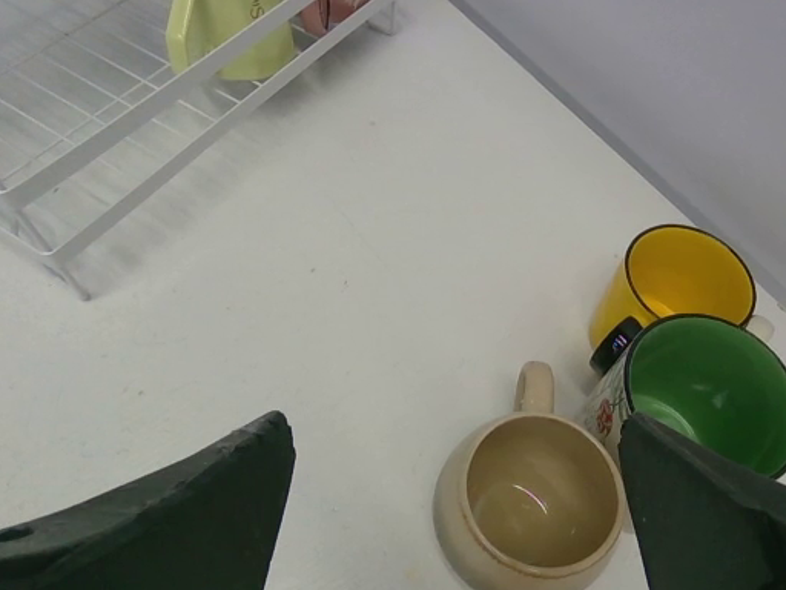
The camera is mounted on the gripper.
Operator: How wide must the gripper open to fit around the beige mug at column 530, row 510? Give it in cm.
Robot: approximately 9.2 centimeters
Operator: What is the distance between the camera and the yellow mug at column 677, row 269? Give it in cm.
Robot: approximately 43.0 centimeters
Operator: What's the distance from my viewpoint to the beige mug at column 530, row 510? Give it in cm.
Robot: approximately 37.1 centimeters
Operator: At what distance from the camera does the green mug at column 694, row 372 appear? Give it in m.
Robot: approximately 0.377 meters
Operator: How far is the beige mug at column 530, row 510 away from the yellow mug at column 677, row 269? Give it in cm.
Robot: approximately 20.3 centimeters
